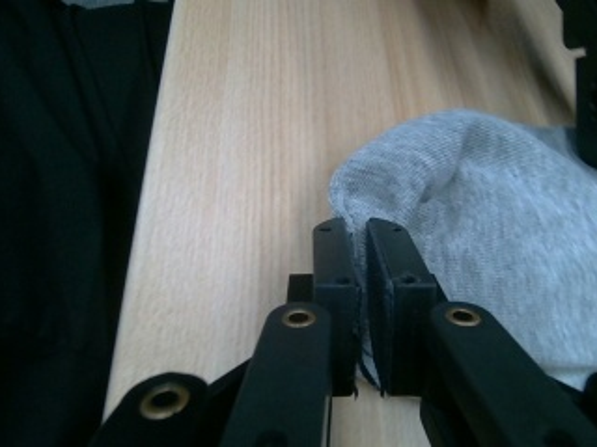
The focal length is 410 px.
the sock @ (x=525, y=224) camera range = 4in
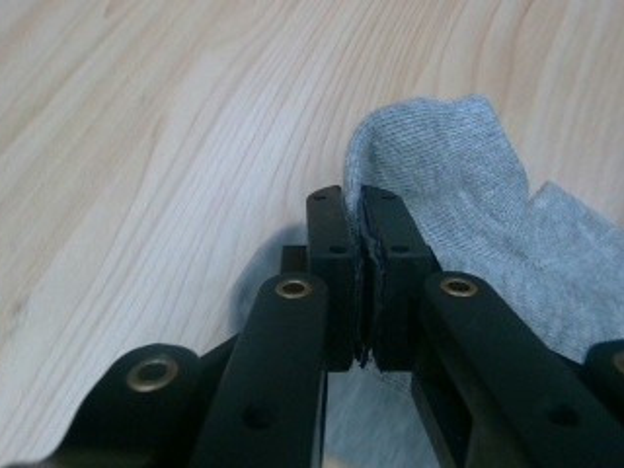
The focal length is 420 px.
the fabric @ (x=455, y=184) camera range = 5in
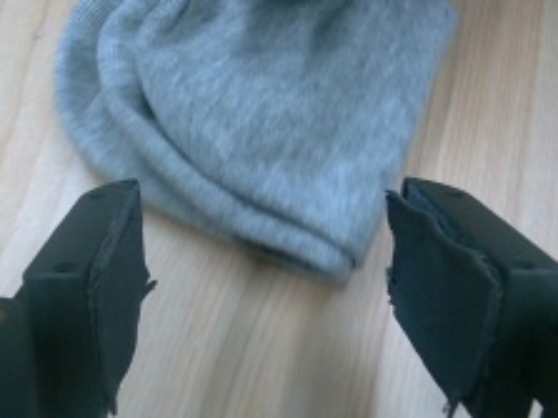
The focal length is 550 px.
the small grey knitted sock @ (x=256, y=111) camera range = 6in
